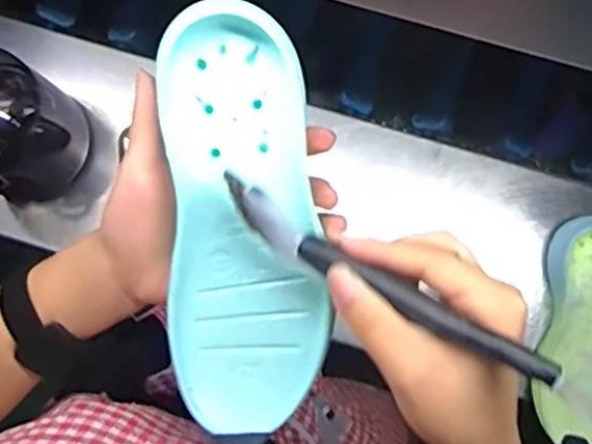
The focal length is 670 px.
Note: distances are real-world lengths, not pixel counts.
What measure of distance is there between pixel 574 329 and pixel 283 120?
18.69 inches

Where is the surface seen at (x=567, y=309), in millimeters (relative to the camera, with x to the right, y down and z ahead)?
(271, 88, 668)

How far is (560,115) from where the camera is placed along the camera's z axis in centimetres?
87.4

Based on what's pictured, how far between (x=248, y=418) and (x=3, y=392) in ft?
0.485

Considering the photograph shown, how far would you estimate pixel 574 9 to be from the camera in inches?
30.31

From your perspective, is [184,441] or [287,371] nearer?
[287,371]

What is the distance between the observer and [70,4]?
866mm

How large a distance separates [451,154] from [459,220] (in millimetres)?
74

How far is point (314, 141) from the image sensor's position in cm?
36.0

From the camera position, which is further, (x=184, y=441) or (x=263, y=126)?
(x=184, y=441)

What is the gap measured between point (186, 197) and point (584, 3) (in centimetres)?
62.0

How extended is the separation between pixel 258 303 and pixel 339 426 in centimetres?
28.5

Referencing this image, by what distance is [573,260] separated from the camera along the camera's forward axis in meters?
0.692

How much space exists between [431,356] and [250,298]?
123 mm

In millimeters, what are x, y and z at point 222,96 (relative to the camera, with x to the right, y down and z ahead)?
(-38, -64, 344)

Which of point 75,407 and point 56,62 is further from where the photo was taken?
point 56,62

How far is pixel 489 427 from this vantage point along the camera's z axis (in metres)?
0.287

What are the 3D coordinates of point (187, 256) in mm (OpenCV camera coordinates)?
(-57, 18, 358)

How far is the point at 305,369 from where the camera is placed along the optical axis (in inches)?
14.16

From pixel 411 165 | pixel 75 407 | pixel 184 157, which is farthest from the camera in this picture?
pixel 411 165

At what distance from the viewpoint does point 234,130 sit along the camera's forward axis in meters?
0.348

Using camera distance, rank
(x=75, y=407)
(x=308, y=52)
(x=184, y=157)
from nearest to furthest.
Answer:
(x=184, y=157) < (x=75, y=407) < (x=308, y=52)

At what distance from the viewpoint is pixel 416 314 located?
27.9cm
